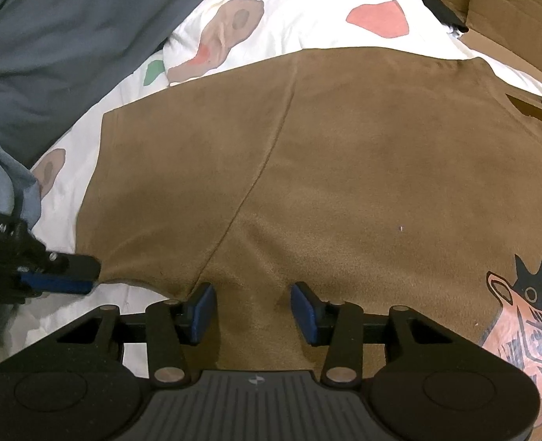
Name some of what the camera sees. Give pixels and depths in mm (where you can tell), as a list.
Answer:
- printed graphic (528, 320)
- white bedsheet (300, 21): 259 mm

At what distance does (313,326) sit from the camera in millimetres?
96

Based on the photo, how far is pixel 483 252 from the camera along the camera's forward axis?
14.3 cm

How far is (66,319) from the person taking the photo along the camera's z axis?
0.17 m

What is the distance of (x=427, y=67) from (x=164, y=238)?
272 millimetres

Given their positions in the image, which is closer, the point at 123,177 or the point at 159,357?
the point at 159,357

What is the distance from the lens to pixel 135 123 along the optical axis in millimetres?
251

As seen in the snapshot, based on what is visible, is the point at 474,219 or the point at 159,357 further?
the point at 474,219

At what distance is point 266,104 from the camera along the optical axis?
22.2cm

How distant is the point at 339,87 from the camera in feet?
0.71

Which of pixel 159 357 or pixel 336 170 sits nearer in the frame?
pixel 159 357

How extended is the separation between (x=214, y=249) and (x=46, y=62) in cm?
33.0

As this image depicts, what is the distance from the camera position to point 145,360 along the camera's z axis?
5.43 inches

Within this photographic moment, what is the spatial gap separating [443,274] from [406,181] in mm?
64

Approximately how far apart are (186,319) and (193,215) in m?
0.10

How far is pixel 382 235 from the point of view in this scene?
0.525 feet

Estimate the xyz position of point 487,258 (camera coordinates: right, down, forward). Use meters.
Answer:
(0.130, 0.022, 0.141)

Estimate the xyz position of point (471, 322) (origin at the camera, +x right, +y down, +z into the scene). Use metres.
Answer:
(0.109, 0.055, 0.125)
